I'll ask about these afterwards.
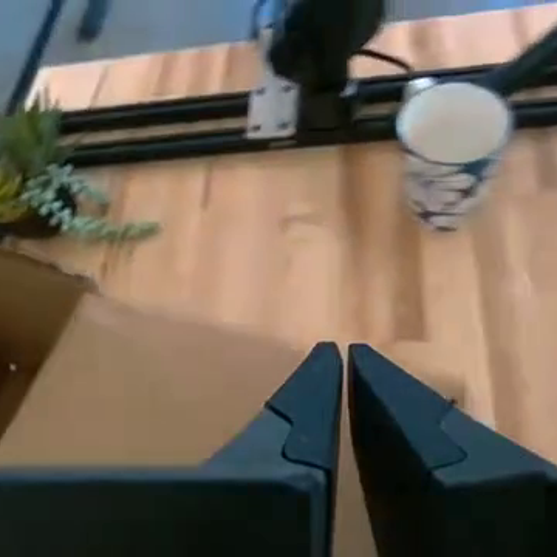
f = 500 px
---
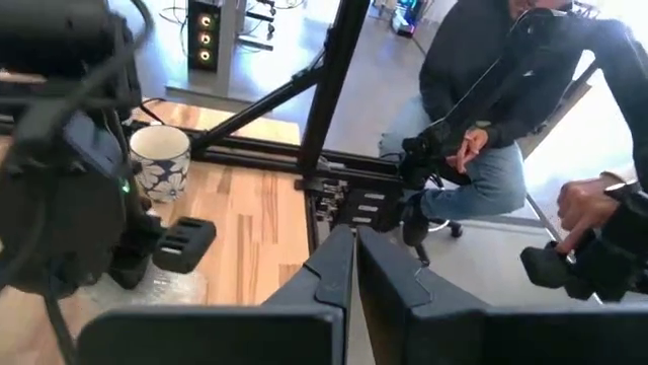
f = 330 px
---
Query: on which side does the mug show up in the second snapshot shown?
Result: left
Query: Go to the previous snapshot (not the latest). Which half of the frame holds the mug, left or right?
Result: right
